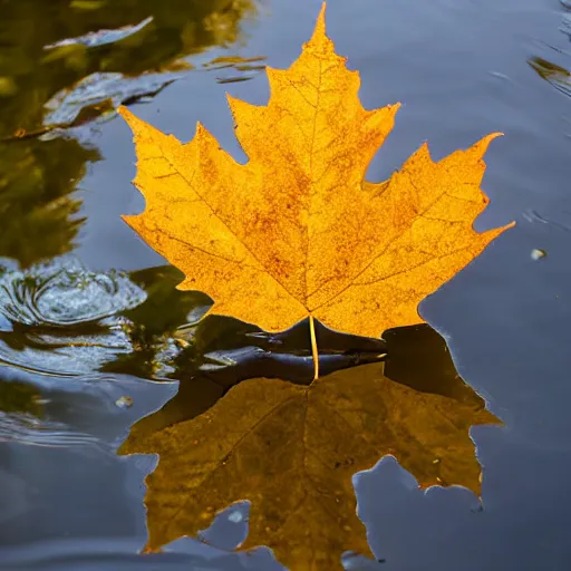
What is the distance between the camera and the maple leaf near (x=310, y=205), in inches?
It's roughly 15.5 inches from the lens.

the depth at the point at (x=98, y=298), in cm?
43.4 centimeters or so.

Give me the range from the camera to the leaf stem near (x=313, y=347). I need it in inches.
Somewhere near 15.8 inches.

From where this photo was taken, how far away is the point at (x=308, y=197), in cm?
Around 39.2 centimeters.

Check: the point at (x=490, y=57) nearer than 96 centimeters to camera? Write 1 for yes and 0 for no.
1

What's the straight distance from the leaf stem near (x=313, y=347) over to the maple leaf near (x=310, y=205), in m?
Approximately 0.047 meters.

